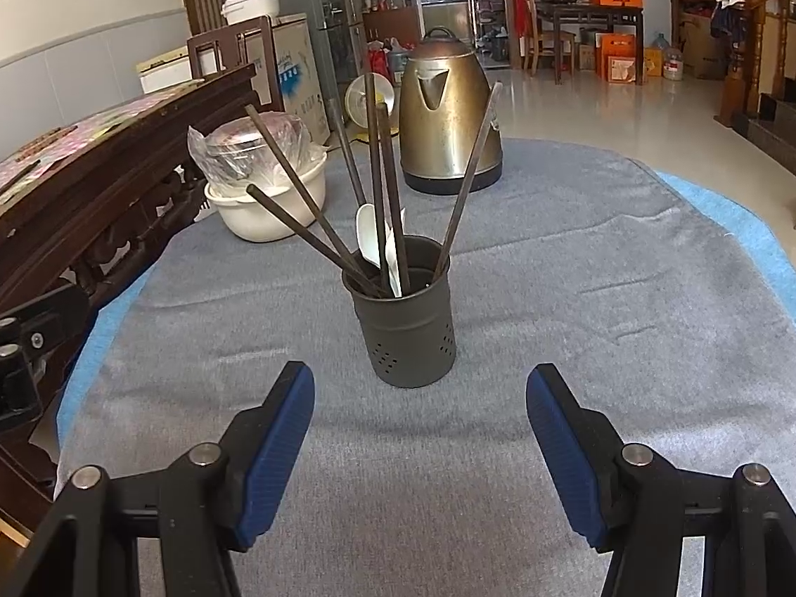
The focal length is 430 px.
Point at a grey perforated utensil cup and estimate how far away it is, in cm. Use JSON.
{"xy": [411, 341], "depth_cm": 31.0}
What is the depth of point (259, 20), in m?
1.407
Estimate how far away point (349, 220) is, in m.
0.589
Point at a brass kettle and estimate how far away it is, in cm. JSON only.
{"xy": [446, 90], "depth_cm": 54.3}
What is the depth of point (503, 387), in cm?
33.0
